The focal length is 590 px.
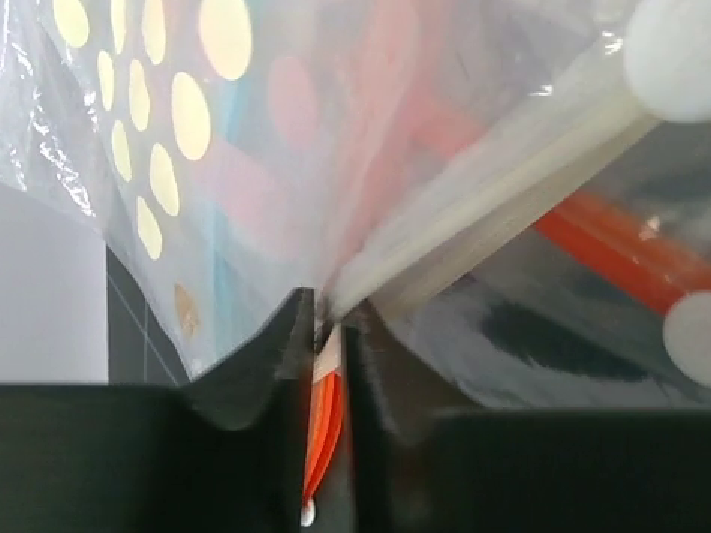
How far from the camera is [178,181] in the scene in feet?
0.78

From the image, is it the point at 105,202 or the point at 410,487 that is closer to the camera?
the point at 410,487

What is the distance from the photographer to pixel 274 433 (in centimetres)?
6.7

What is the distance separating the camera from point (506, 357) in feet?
0.47

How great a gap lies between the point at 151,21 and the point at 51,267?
27.0cm

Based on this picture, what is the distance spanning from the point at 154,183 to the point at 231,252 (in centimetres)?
7.2

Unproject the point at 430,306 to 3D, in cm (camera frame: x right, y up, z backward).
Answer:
(2.0, -1.0, -15.8)

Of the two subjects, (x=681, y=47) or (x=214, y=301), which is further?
(x=214, y=301)

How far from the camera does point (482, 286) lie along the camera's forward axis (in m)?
0.14

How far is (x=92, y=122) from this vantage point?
33.1cm

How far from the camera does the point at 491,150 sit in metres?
0.13

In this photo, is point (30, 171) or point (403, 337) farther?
point (30, 171)

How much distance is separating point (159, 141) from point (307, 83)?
10.8cm

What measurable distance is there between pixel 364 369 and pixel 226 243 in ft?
0.44

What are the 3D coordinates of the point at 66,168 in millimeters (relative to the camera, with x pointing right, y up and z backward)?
(-182, 62, -360)

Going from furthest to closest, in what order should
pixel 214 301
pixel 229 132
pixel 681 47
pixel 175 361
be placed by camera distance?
pixel 175 361 → pixel 214 301 → pixel 229 132 → pixel 681 47

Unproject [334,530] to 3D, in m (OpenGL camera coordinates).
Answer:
(-0.008, -0.101, -0.228)

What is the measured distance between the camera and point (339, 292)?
5.98 inches

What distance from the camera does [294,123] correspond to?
172mm

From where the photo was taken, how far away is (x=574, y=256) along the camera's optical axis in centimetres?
12.3

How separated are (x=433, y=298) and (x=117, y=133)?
0.21 m

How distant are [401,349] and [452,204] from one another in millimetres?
45

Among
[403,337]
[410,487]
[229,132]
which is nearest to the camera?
[410,487]
